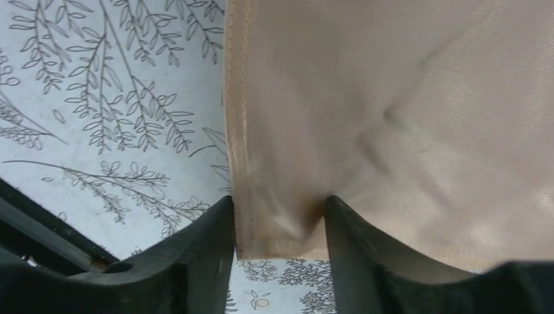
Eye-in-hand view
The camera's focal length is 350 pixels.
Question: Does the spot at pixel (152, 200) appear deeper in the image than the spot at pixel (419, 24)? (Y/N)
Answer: Y

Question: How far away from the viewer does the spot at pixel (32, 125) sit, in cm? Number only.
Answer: 13.1

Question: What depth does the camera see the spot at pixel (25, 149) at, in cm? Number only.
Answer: 13.7

